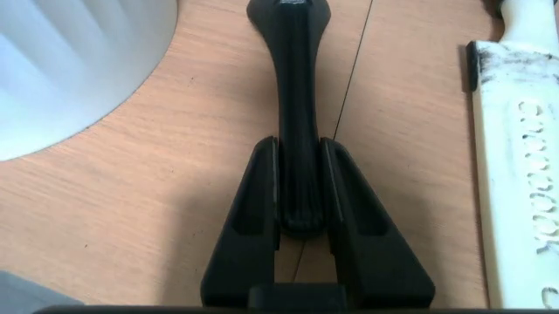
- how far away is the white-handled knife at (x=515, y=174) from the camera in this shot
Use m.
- 0.127 meters
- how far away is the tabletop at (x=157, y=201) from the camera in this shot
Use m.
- 0.131 meters
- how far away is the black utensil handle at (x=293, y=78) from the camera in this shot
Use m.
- 0.143 meters
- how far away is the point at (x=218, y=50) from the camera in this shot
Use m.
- 0.163 meters
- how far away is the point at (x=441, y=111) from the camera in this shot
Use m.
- 0.148 meters
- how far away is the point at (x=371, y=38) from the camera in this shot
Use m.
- 0.166 meters
